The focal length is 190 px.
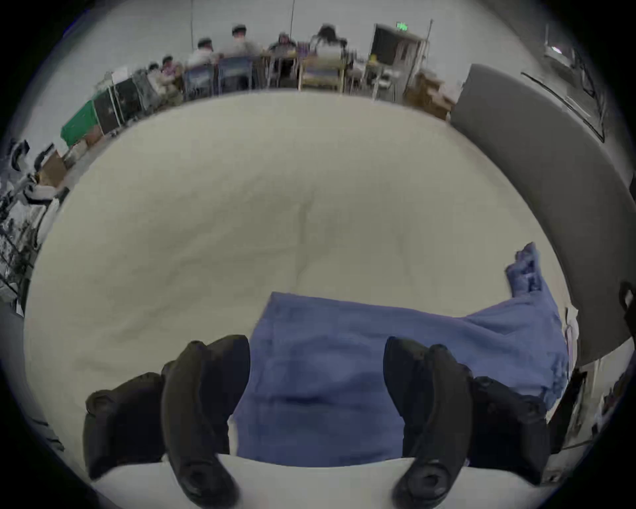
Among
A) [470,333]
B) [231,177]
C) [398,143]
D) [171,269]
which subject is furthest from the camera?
[398,143]

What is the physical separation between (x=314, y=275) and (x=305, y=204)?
0.348ft

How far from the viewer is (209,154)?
1.026 ft

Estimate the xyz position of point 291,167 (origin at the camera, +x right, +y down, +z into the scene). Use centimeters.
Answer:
(-4.6, -15.0, 29.5)

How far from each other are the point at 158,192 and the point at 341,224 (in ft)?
1.066

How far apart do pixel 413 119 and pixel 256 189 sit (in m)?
0.797

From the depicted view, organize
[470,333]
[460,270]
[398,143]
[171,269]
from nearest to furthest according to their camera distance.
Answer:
[470,333] → [171,269] → [460,270] → [398,143]

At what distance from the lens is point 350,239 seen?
22.3 centimetres

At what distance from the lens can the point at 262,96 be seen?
0.623 metres

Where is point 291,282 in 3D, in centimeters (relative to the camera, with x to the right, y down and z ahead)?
(-2.7, 2.7, 18.7)

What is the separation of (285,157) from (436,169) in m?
0.349

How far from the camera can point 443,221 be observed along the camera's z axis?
26.5 centimetres

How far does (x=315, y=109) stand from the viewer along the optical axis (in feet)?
1.653

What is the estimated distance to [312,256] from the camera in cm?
20.6

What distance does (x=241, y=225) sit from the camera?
220 millimetres

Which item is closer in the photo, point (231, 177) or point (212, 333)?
point (212, 333)

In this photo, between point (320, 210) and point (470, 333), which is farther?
point (320, 210)

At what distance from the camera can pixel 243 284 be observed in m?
0.180

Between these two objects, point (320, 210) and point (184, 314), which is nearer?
point (184, 314)

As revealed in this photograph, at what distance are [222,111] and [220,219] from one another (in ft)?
1.947

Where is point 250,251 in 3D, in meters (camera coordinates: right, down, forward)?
(-0.075, -0.005, 0.202)

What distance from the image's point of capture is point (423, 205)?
0.279 m

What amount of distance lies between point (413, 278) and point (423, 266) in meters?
0.026
